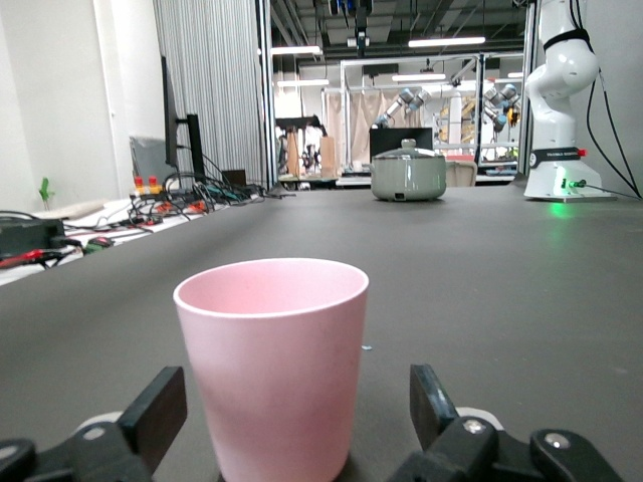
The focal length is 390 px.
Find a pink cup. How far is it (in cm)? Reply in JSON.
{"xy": [273, 326], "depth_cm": 12.1}
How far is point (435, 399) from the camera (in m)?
0.125
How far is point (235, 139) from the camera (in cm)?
302.3
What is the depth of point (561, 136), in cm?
106.8
